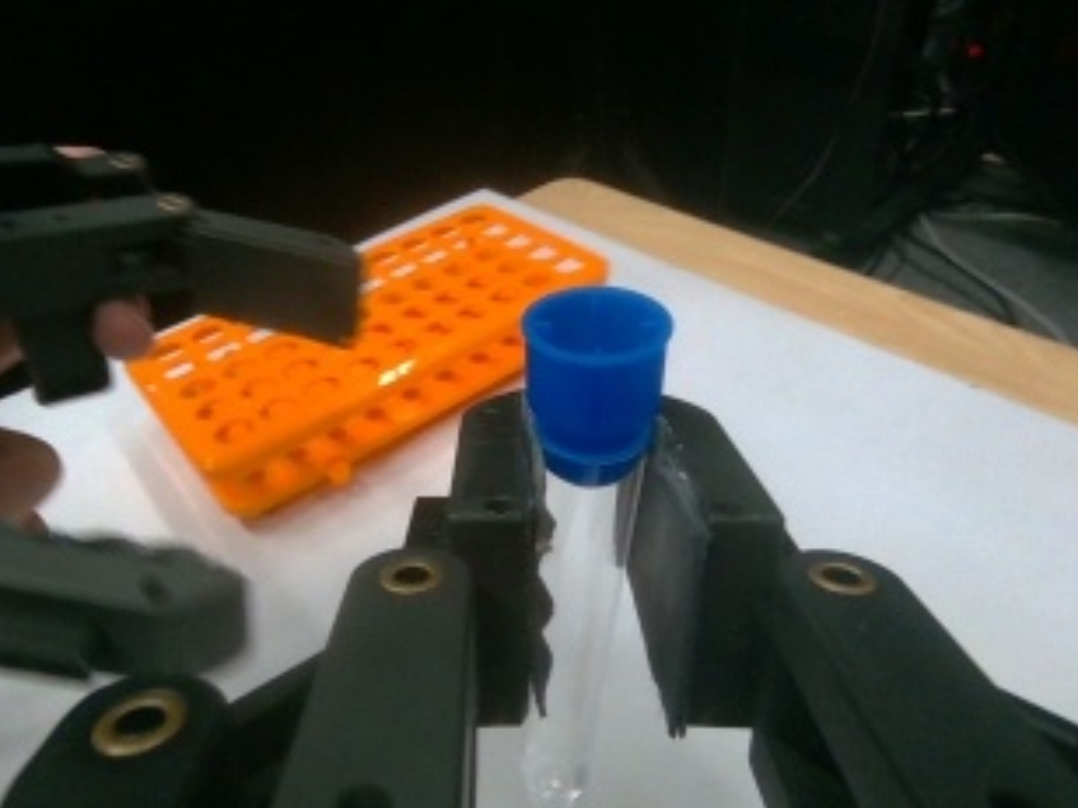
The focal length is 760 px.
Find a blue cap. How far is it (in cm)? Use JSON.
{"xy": [596, 400], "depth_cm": 7.4}
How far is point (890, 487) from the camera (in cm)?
33.9
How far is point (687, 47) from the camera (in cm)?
146.6
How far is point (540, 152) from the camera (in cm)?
152.4
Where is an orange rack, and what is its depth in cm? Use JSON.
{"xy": [379, 344], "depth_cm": 38.0}
